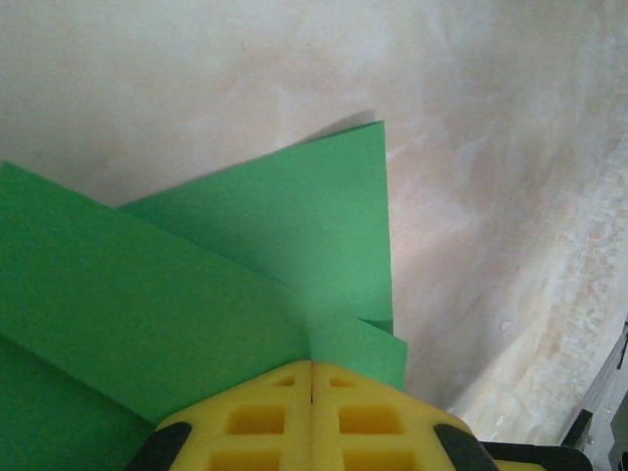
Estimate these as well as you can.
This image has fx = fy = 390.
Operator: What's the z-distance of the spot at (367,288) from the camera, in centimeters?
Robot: Around 10.1 cm
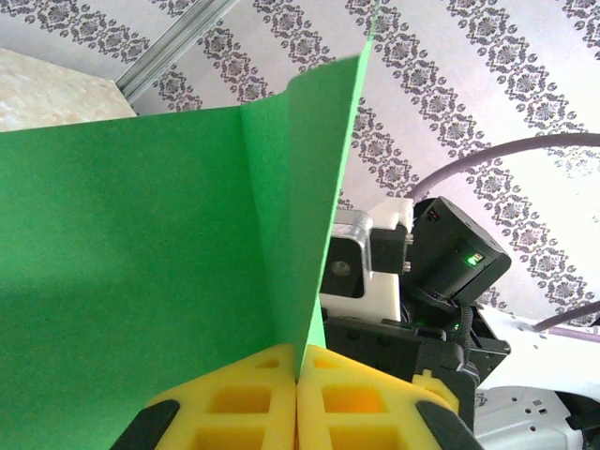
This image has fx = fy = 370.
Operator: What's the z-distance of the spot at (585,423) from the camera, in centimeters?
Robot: Around 37.0 cm
